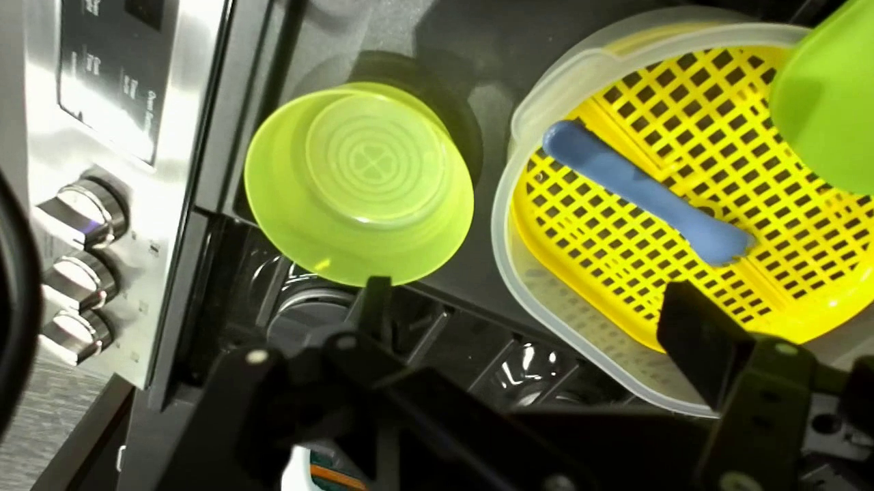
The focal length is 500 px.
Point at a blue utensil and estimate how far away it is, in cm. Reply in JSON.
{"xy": [645, 194], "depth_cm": 23.7}
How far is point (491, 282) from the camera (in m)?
0.356
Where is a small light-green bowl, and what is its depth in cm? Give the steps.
Pixel: (369, 178)
Edges: (322, 90), (394, 284)
Apparent span = √((394 - 322)² + (284 - 90)²) = 207 px
Physical span ≈ 11.5 cm
Distance from the camera = focal length · physical span / apparent span = 500 · 11.5 / 207 = 27.8 cm
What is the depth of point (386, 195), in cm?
31.2
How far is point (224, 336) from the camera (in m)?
0.433
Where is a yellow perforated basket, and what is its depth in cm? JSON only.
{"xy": [710, 89], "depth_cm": 24.0}
